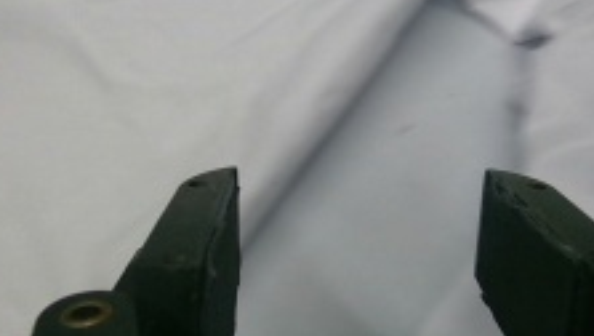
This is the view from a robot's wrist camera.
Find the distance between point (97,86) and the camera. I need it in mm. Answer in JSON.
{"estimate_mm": 189}
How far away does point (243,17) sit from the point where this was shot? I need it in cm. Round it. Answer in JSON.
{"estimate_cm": 20}
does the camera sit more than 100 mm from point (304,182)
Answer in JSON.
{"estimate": true}
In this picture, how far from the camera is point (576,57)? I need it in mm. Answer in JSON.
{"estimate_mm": 176}
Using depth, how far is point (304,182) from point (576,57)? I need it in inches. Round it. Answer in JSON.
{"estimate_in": 4}
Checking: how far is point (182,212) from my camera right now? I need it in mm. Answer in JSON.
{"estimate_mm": 85}
